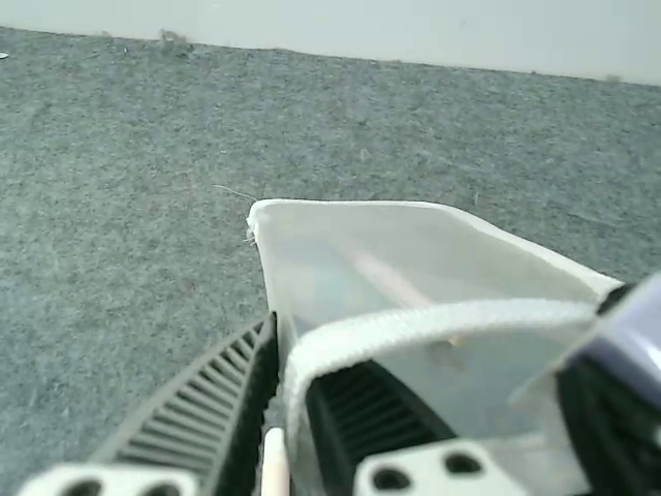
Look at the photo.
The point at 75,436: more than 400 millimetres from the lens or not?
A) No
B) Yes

A

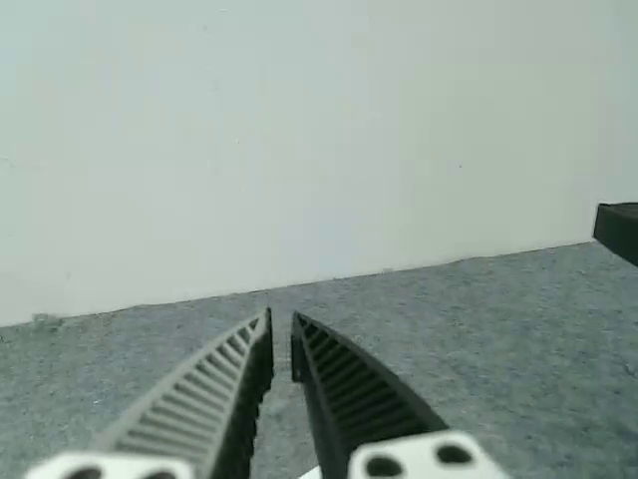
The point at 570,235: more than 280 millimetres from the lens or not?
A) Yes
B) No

A

